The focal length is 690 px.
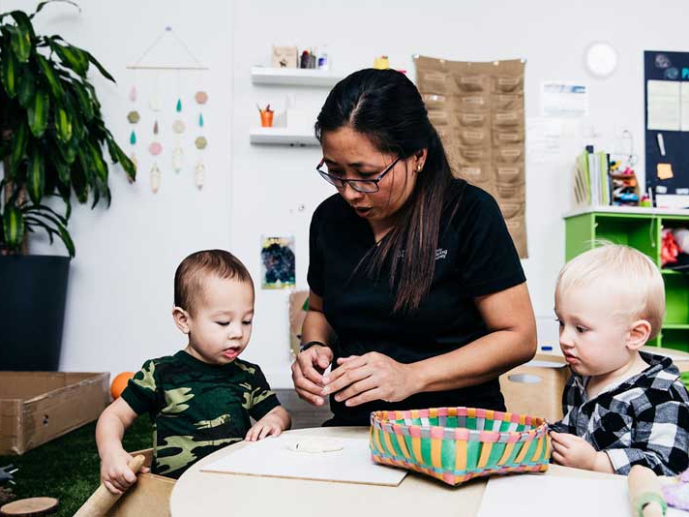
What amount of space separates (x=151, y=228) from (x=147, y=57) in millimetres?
971

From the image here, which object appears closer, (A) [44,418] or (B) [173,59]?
(A) [44,418]

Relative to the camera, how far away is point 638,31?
4.28m

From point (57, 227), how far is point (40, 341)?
66cm

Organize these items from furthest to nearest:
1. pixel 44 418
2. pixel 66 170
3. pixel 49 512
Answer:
pixel 66 170 → pixel 44 418 → pixel 49 512

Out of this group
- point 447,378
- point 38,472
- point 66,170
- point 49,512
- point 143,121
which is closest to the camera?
point 447,378

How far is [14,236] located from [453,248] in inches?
102

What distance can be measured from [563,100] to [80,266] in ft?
9.94

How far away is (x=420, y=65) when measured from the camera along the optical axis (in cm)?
411

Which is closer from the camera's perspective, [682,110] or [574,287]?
[574,287]

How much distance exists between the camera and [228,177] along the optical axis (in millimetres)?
3998

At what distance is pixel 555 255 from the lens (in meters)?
4.19

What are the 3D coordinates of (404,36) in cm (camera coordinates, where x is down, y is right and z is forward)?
(-133, 36, 413)

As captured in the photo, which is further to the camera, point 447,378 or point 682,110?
point 682,110

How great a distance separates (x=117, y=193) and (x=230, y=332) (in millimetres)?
2958

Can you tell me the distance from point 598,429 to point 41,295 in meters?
2.99

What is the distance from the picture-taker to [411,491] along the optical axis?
719 millimetres

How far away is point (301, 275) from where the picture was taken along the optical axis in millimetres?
4029

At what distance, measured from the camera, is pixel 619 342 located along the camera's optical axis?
42.9 inches

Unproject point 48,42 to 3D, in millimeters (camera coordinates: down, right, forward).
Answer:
(-1056, -1443, 3389)

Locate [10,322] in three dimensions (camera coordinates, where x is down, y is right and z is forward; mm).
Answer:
(308, -1601, 3327)

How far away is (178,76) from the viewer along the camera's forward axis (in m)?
3.97

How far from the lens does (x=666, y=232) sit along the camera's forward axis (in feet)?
13.2
